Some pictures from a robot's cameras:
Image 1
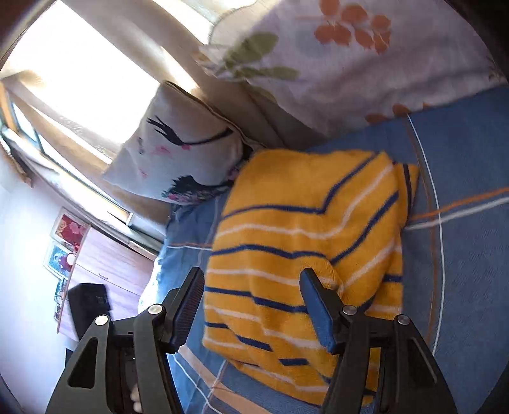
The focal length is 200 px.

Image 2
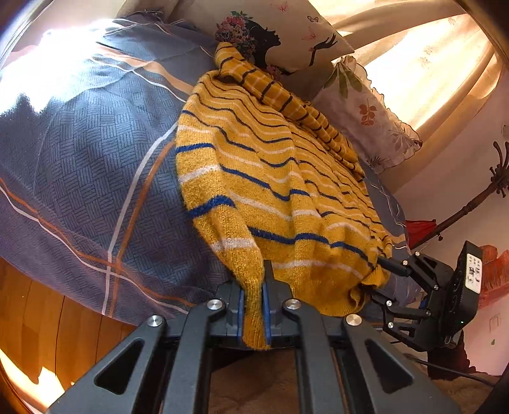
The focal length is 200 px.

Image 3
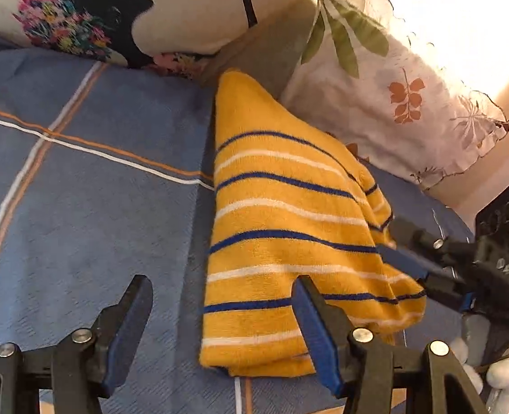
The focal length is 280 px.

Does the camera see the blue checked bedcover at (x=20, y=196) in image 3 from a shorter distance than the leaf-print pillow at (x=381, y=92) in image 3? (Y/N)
Y.
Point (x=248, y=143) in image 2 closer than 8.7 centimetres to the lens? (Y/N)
N.
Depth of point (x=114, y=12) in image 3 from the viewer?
18.6 centimetres.
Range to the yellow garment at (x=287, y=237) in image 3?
17.2 centimetres.
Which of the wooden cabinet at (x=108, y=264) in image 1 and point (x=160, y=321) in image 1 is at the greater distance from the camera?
The wooden cabinet at (x=108, y=264) in image 1.
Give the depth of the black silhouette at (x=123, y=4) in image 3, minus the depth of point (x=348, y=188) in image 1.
4.7 centimetres.
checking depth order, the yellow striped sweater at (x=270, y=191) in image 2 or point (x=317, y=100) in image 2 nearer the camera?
The yellow striped sweater at (x=270, y=191) in image 2.
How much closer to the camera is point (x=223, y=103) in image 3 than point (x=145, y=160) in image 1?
5.4 centimetres.
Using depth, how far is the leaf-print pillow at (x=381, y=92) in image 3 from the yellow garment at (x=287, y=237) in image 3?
28.5 centimetres.
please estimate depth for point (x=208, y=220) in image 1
44.0 centimetres.
